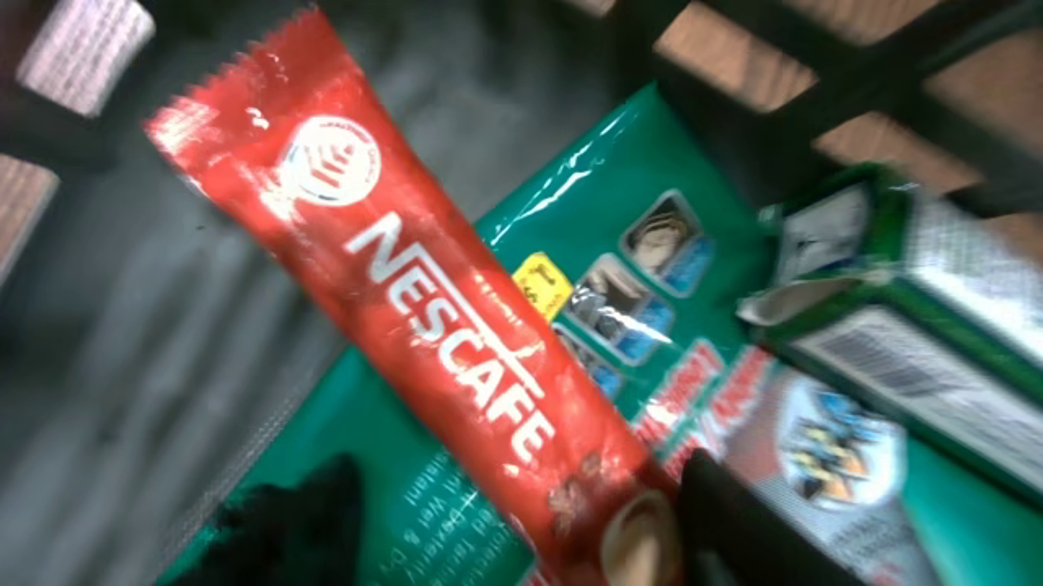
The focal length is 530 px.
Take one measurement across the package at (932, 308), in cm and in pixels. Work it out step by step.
Physical size: about 3.9 cm
Opposite edges: (877, 406), (980, 226)
Size in pixels = sqrt((980 - 877)^2 + (406 - 226)^2) = 207 px
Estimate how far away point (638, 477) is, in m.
0.091
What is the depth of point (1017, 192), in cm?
9.1
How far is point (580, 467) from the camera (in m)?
0.088
